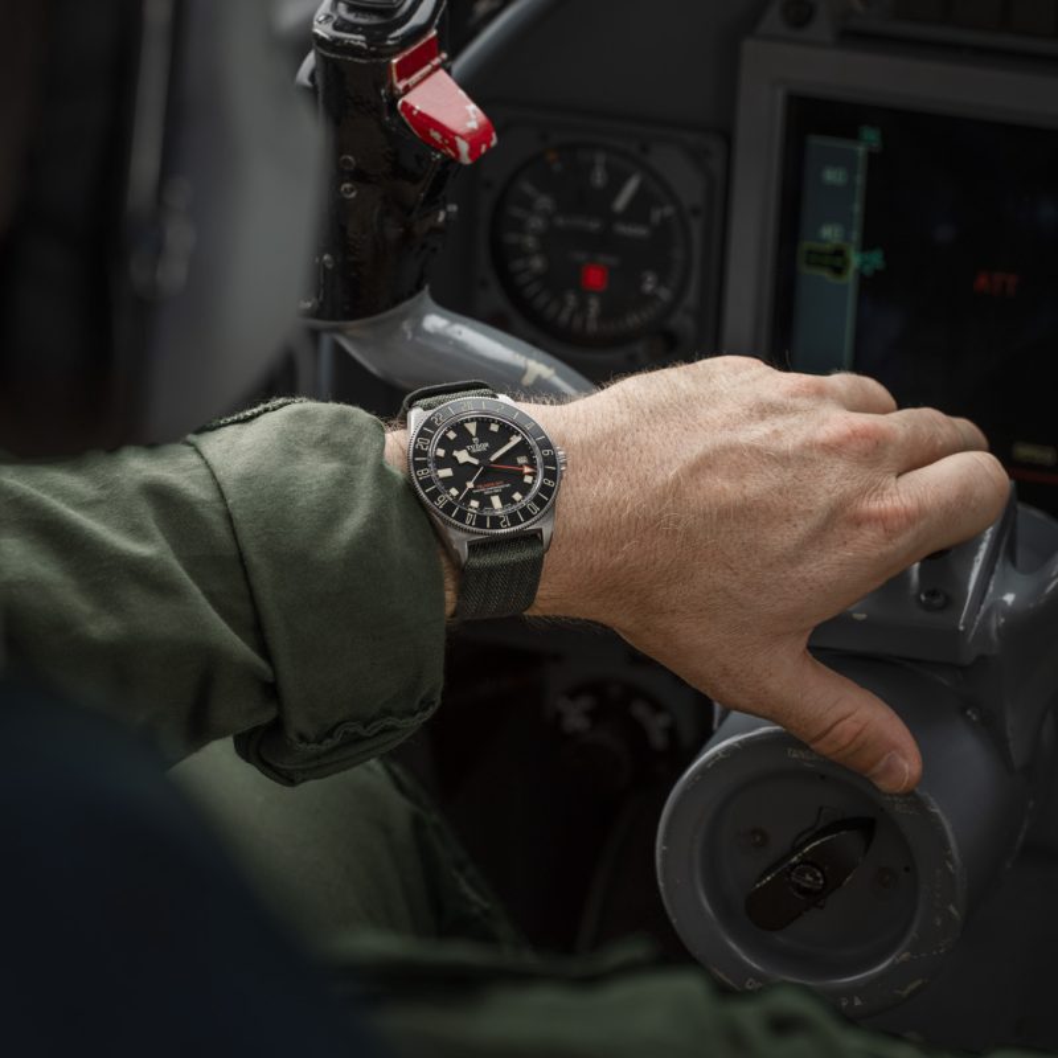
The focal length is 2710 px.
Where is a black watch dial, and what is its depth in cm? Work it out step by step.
Pixel: (484, 467)
Opposite edges: (413, 445), (554, 489)
Size in the image = √((554 − 413)² + (489 − 445)²) = 148 px
True size ≈ 4.0 cm
Depth = focal length × true size / size in the image = 2710 × 4.0 / 148 = 73.2 cm
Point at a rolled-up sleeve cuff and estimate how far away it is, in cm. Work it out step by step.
Pixel: (332, 582)
Opposite edges: (298, 402), (364, 759)
Size in the image = √((364 − 298)² + (759 − 402)²) = 363 px
True size ≈ 9.3 cm
Depth = focal length × true size / size in the image = 2710 × 9.3 / 363 = 69.4 cm
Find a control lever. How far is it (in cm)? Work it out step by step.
Pixel: (810, 873)
Opposite edges: (751, 921), (873, 820)
Size in the image = √((873 − 751)² + (921 − 820)²) = 158 px
True size ≈ 4.3 cm
Depth = focal length × true size / size in the image = 2710 × 4.3 / 158 = 73.8 cm
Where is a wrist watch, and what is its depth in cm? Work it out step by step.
Pixel: (486, 491)
Opposite edges: (456, 382), (517, 612)
Size in the image = √((517 − 456)² + (612 − 382)²) = 238 px
True size ≈ 6.4 cm
Depth = focal length × true size / size in the image = 2710 × 6.4 / 238 = 72.9 cm
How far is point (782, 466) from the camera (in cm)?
73.5
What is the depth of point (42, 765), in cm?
38.8
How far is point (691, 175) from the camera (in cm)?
107.4
